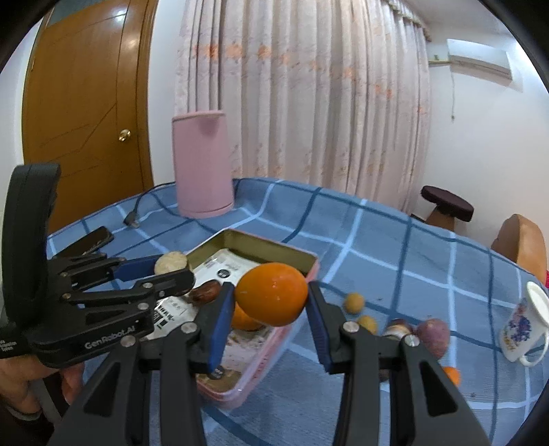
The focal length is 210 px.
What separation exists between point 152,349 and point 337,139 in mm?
1471

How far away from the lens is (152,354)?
61mm

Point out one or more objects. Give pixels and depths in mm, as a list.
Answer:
- large orange (272, 293): 98 mm
- counter (377, 240): 344 mm
- brown fruit (206, 291): 220 mm
- purple fruit (433, 336): 143 mm

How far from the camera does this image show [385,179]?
5.607 feet

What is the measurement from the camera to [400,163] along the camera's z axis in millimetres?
1708

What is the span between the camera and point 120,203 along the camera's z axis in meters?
0.433

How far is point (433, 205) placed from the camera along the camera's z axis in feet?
6.210

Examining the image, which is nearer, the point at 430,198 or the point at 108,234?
the point at 108,234

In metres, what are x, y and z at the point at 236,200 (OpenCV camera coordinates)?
(-0.078, -0.086, 0.516)

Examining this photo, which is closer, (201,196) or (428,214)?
(201,196)

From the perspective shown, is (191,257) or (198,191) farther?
(198,191)

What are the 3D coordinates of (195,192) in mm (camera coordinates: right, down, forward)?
(-154, -90, 418)

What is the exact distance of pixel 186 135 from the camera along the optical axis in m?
0.358

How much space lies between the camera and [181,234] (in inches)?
14.70

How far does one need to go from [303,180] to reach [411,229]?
1.043m

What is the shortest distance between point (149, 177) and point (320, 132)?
106.5cm

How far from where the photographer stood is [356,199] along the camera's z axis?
1.313ft

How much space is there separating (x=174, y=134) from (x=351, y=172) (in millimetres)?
1388
